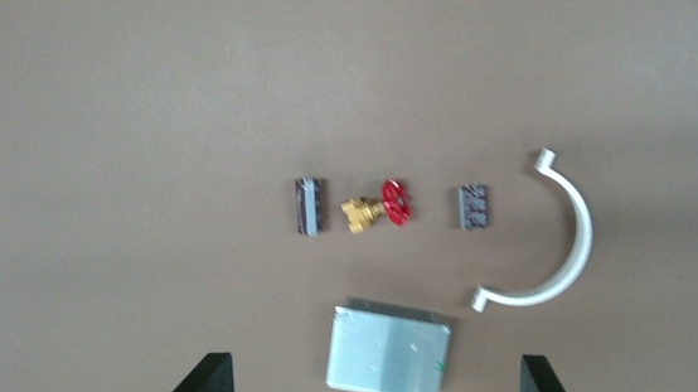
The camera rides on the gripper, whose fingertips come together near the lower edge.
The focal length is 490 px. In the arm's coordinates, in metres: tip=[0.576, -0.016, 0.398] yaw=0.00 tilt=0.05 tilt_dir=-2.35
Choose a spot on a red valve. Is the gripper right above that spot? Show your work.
Red valve: pixel (393, 190)
Going straight down, the gripper lands at: (412, 206)
Offset right in the image ≈ -0.020 m
Offset up in the image ≈ 0.021 m
Image right, in the arm's axes = (cos(yaw), sin(yaw)) = (cos(0.00), sin(0.00)) = (1.000, 0.000)
Image up, in the arm's axes = (-sin(yaw), cos(yaw)) = (0.000, 1.000)
Move = offset right × image right + offset up × image up = -0.020 × (1.000, 0.000) + 0.021 × (0.000, 1.000) = (-0.020, 0.021) m
Target = tip + move = (0.576, -0.016) + (-0.020, 0.021) = (0.556, 0.005) m
Distance to move = √((-0.020)² + 0.021²) = 0.029 m
Lined up (within 0.02 m)? 0.029 ≥ 0.02, so no
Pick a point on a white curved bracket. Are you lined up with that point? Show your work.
White curved bracket: pixel (572, 267)
Going straight down, the gripper lands at: (412, 206)
Offset right in the image ≈ 0.180 m
Offset up in the image ≈ -0.069 m
Image right, in the arm's axes = (cos(yaw), sin(yaw)) = (cos(0.00), sin(0.00)) = (1.000, 0.000)
Image up, in the arm's axes = (-sin(yaw), cos(yaw)) = (0.000, 1.000)
Move = offset right × image right + offset up × image up = 0.180 × (1.000, 0.000) + (-0.069) × (0.000, 1.000) = (0.180, -0.069) m
Target = tip + move = (0.576, -0.016) + (0.180, -0.069) = (0.756, -0.085) m
Distance to move = √(0.180² + (-0.069)²) = 0.193 m
Lined up (within 0.02 m)? 0.193 ≥ 0.02, so no
